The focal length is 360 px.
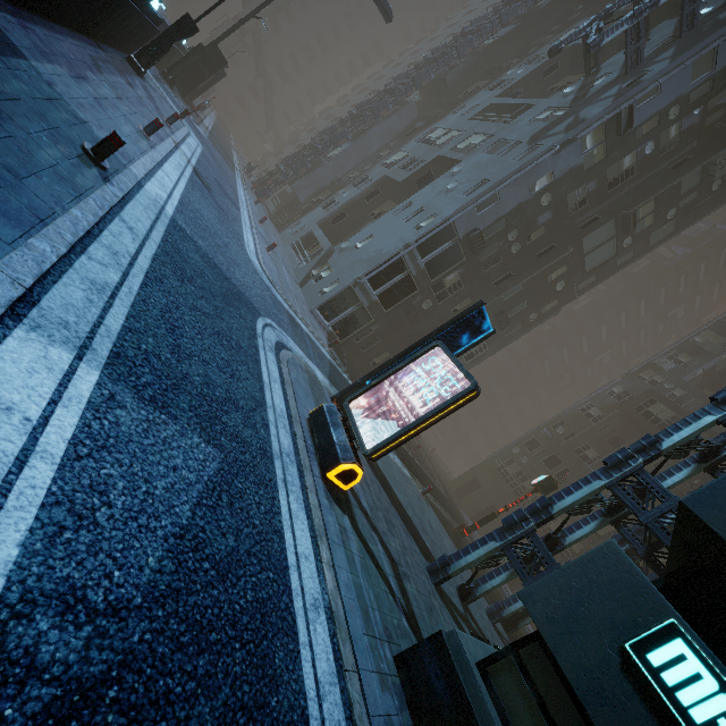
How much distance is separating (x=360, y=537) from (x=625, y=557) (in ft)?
13.5

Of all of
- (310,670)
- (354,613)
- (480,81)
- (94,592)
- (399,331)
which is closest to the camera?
(94,592)

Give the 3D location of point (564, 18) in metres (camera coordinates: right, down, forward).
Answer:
(16.01, -27.37, 28.86)

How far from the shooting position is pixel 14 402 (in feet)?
8.52

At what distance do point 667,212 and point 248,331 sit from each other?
2670 cm

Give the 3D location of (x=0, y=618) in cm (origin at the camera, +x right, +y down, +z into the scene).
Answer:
(-188, 133, 188)

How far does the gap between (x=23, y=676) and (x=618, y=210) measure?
2750cm

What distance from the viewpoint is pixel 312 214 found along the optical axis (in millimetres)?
28078

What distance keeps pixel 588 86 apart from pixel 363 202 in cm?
1442

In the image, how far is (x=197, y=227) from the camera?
9.45m

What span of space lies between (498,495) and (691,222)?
82.8 feet

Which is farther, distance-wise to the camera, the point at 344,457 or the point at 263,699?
the point at 344,457

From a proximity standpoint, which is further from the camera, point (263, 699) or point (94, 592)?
point (263, 699)

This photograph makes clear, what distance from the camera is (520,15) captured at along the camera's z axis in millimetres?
28422

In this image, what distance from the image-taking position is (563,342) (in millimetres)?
50469

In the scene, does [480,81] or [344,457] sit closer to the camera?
[344,457]

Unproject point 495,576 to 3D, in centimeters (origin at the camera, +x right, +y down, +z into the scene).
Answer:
(400, 647, 1098)

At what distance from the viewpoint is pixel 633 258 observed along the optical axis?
25.5 m

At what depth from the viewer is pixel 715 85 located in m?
18.3

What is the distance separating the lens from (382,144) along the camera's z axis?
99.9 ft

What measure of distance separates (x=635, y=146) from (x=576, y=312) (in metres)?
34.2

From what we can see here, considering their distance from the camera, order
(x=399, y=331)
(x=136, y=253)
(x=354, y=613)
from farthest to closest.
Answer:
(x=399, y=331), (x=136, y=253), (x=354, y=613)

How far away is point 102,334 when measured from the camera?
384cm
